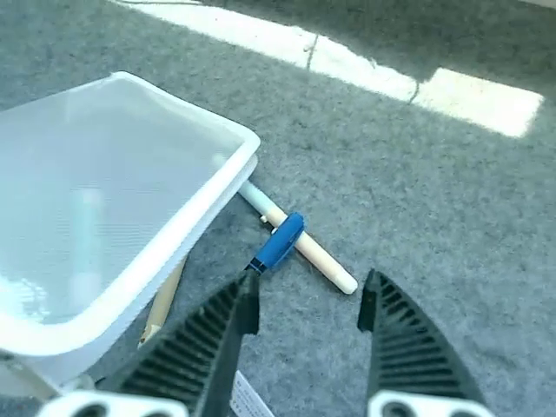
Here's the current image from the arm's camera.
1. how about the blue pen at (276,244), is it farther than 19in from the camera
no
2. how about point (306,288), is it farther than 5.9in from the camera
yes
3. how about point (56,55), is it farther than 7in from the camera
yes
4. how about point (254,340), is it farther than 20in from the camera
no
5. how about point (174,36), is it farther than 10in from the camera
yes
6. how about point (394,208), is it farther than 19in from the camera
no
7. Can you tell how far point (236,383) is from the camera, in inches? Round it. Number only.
9
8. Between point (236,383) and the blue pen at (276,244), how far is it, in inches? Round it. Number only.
3
